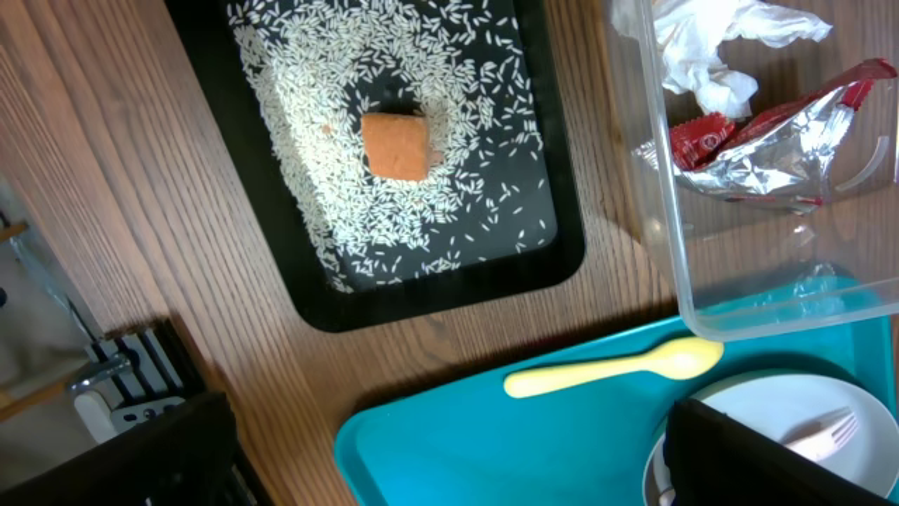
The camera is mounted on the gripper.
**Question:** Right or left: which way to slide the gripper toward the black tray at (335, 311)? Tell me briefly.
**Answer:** The black tray at (335, 311)? left.

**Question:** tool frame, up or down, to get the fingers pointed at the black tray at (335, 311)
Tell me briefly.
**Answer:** Shift down.

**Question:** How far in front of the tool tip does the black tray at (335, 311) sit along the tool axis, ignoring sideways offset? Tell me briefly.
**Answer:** I'd say 7.7 in.

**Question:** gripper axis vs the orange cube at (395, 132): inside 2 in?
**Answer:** yes

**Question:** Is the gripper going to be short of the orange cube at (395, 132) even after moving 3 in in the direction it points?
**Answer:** yes

